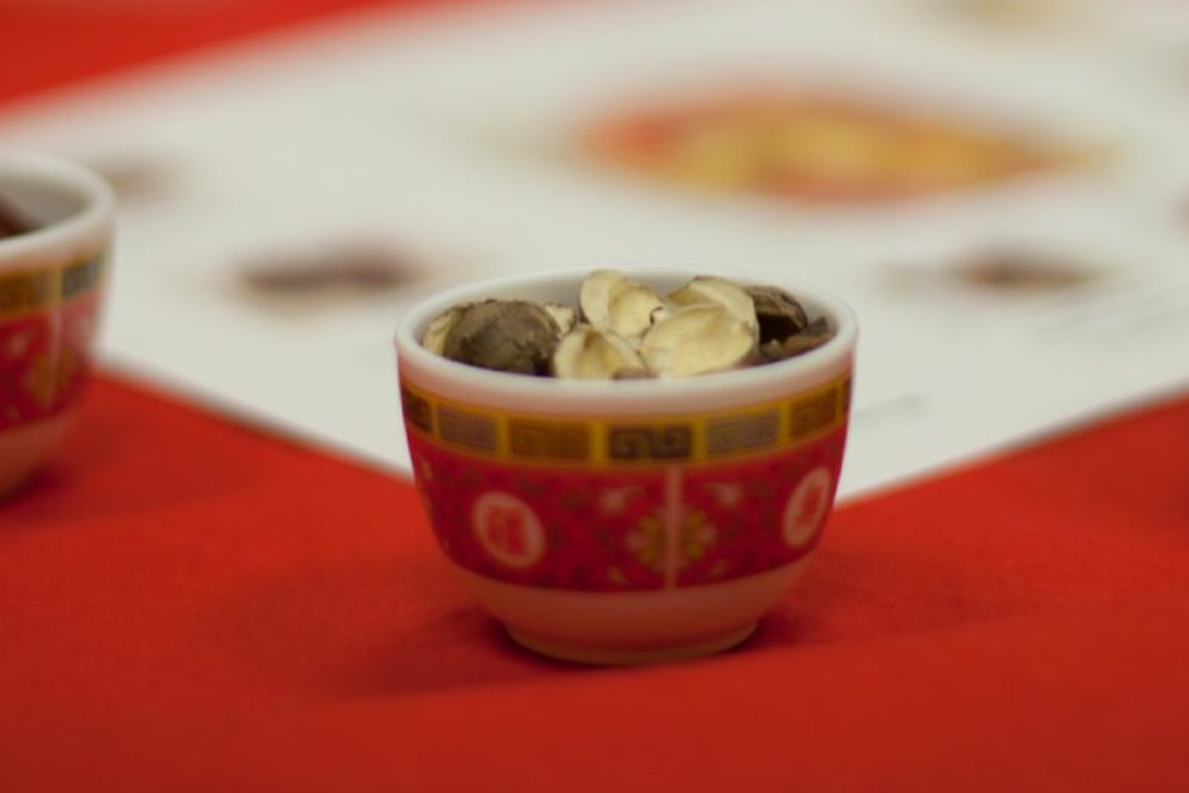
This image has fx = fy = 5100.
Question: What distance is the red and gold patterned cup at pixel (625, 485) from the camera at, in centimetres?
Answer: 67.4 centimetres.

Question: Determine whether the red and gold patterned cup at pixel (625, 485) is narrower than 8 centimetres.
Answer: Yes.

